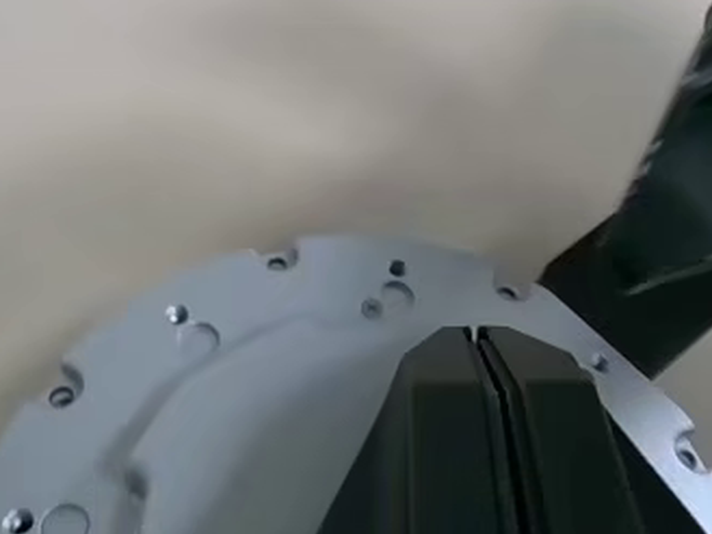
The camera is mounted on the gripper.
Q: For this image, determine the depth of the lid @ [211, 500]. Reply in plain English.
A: The lid @ [211, 500] sits about 9.0 cm away.
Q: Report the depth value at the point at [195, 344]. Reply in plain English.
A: 10.6 cm, roughly.
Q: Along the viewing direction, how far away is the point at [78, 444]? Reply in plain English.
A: 9.6 cm from the camera.
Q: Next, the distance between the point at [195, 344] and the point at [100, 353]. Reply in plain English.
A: Straight line: 1.1 cm.
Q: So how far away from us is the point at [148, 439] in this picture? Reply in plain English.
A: Roughly 9.4 cm.
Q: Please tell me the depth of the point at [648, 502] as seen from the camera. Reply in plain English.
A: The point at [648, 502] sits about 6.4 cm away.
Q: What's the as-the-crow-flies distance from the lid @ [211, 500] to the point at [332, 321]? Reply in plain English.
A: Around 2.9 cm, point to point.
